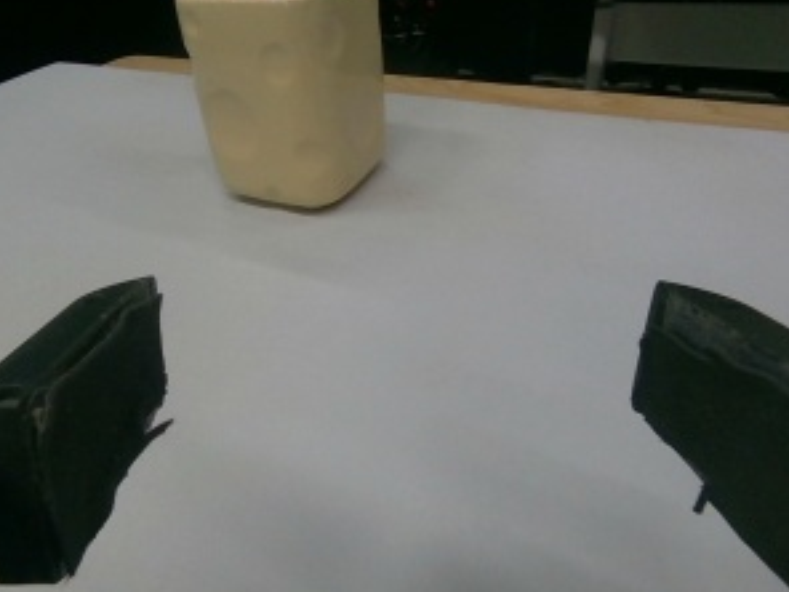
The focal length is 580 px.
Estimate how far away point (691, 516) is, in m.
0.161
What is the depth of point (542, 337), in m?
0.224
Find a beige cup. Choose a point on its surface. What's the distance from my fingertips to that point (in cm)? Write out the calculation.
Where the fingertips would meet: pixel (386, 313), depth ~ 11.2 cm
Beige cup: pixel (283, 49), depth ~ 26.1 cm
Ahead = object depth - fingertip depth = 26.1 - 11.2 = 14.9 cm
Right of the fingertips ~ -3.4 cm
Down from the fingertips ~ -11.0 cm
Total distance = sqrt(ahead**2 + right**2 + down**2) = sqrt(14.9**2 + (-3.4)**2 + (-11.0)**2) = 18.8 cm
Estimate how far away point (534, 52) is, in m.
1.582
